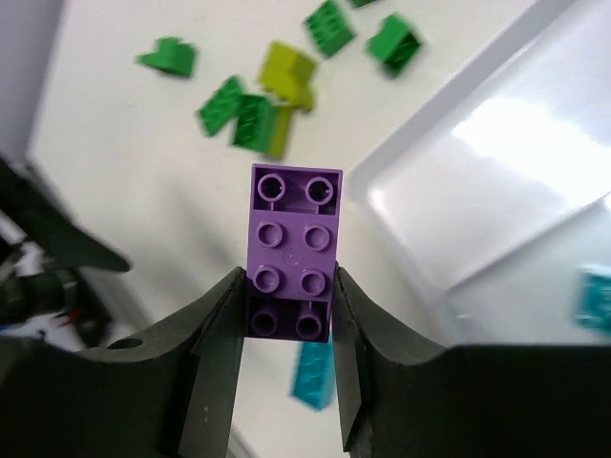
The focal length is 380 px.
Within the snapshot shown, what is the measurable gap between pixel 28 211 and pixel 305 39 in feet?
0.85

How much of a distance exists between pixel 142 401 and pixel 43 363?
21 mm

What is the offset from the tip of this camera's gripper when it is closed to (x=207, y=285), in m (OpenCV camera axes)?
(-0.103, 0.040, 0.267)

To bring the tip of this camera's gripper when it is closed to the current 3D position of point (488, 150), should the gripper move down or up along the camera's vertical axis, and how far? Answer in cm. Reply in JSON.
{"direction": "up", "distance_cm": 7.5}

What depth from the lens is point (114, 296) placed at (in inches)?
20.78

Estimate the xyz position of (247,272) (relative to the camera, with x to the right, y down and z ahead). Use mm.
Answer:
(-21, 14, 135)

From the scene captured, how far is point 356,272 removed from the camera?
1.035 feet

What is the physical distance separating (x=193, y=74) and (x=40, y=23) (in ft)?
1.28

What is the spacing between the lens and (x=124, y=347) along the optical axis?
71 mm

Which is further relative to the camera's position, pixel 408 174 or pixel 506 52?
pixel 408 174

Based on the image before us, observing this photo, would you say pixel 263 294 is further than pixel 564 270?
No

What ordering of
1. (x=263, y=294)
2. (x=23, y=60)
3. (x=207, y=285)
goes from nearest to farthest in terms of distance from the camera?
(x=263, y=294)
(x=207, y=285)
(x=23, y=60)

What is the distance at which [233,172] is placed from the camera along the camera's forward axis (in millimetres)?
391

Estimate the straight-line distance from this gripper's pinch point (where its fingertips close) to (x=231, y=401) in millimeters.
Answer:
52

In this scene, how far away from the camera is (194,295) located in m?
0.43

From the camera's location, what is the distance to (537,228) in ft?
0.79

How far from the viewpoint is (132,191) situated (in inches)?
19.43

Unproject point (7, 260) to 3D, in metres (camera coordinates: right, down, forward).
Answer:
(-0.209, 0.018, 0.259)

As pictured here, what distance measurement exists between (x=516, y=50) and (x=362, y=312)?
235 millimetres

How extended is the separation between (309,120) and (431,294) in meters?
0.18

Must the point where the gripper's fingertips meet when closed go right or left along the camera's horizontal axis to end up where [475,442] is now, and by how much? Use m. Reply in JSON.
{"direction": "right", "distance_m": 0.021}

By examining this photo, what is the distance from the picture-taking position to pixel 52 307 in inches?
21.00

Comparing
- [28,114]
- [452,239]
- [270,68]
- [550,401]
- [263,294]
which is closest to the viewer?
[550,401]

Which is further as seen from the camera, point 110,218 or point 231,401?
point 110,218

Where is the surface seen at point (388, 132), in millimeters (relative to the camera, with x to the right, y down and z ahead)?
(65, -81, 297)

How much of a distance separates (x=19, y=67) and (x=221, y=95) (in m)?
0.48

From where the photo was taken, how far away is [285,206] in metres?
0.14
